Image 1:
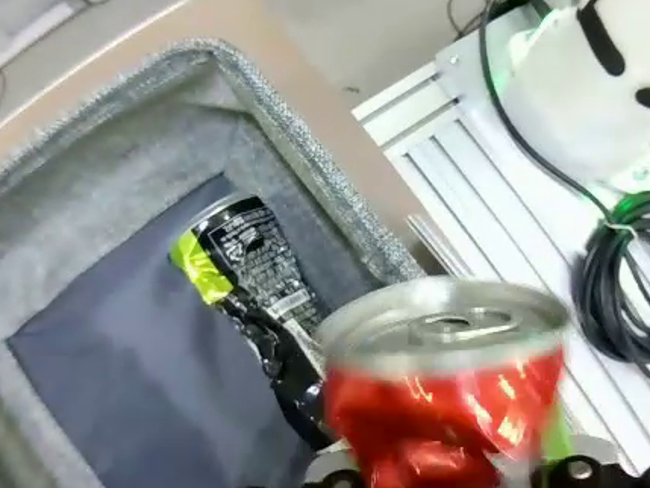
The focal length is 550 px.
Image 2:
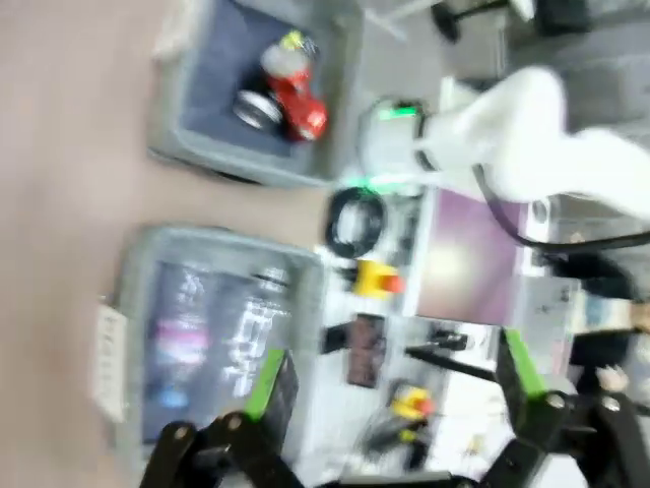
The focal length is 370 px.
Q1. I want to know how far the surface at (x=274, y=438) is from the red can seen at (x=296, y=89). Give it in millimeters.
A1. 376 mm

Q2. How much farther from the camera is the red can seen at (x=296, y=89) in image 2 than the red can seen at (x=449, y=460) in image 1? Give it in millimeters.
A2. 302 mm

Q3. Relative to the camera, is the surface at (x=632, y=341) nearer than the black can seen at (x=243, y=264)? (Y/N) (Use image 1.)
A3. N

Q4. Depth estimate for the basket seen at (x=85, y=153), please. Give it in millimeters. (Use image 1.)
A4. 260 mm

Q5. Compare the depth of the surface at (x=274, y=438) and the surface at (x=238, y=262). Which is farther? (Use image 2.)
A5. The surface at (x=238, y=262)

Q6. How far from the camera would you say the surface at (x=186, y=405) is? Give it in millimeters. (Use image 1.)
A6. 281 mm

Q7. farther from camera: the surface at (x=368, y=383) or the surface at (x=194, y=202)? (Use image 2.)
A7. The surface at (x=368, y=383)

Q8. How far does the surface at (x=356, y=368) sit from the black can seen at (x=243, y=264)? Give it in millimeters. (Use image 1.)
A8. 156 mm

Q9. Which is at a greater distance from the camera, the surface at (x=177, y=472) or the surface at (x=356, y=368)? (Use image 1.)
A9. The surface at (x=177, y=472)

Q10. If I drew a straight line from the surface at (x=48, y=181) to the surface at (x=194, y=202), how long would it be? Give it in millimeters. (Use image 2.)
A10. 173 mm

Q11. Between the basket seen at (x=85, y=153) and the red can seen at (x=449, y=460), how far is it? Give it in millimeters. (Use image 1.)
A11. 238 mm

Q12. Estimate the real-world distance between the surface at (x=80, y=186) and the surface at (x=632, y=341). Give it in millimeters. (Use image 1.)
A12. 445 mm

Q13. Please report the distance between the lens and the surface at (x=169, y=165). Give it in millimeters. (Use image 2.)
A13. 386 mm

